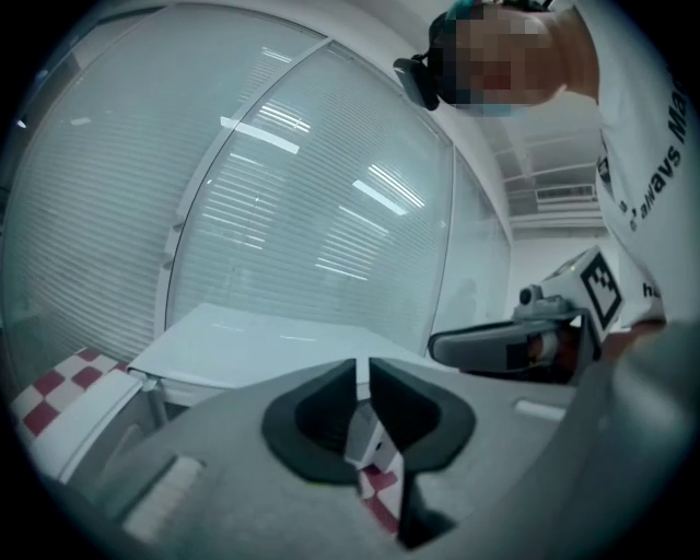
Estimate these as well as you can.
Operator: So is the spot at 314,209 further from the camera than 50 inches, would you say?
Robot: No
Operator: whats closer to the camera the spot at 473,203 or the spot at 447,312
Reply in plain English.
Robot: The spot at 447,312, by the look of it.
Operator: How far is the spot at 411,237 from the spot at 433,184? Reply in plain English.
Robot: About 17.1 inches.
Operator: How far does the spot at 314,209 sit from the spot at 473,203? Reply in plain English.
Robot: I'd say 57.6 inches.
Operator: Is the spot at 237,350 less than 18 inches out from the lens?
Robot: Yes
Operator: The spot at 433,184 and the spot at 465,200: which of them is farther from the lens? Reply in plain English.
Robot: The spot at 465,200 is farther.
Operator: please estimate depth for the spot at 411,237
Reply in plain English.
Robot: Depth: 29.7 inches.
